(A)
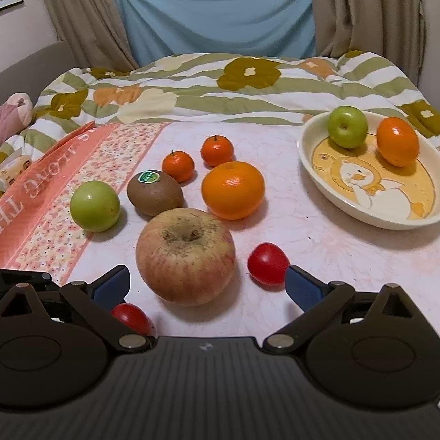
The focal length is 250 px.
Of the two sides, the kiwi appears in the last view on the left.
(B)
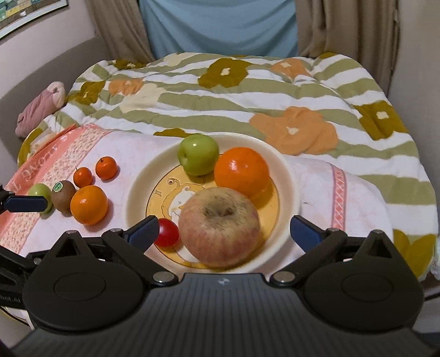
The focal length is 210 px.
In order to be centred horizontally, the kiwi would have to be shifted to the right.
